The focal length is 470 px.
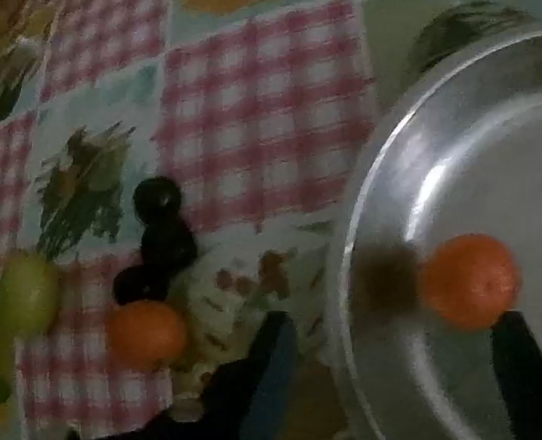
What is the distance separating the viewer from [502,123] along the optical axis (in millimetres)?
186

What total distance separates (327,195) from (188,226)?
7.4cm

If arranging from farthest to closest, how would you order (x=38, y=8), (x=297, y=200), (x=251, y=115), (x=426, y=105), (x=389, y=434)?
(x=38, y=8), (x=251, y=115), (x=297, y=200), (x=426, y=105), (x=389, y=434)

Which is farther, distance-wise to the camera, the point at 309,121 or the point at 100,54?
the point at 100,54

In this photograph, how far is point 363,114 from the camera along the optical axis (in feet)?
0.717

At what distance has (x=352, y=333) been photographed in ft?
0.539

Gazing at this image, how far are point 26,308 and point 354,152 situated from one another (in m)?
0.200

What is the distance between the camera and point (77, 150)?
11.45 inches

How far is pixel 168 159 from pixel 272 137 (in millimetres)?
63

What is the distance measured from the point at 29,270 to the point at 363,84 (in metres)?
0.210

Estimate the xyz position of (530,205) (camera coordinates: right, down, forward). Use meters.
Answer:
(0.111, -0.006, 0.177)

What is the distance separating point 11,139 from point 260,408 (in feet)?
1.089

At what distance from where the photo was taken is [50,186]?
0.293 metres

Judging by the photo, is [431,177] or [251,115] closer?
[431,177]

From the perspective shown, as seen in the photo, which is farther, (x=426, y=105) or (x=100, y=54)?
(x=100, y=54)

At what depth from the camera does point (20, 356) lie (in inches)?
10.60

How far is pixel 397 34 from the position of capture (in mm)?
224

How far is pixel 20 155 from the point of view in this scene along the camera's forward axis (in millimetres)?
318

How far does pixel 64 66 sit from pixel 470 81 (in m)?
0.295

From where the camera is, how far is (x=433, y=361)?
0.574ft

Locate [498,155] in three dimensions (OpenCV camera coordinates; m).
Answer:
(0.100, -0.029, 0.186)

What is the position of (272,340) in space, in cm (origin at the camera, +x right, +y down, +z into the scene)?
(0.0, 2.9, 11.0)

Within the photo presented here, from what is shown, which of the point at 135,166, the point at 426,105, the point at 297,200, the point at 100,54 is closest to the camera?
the point at 426,105
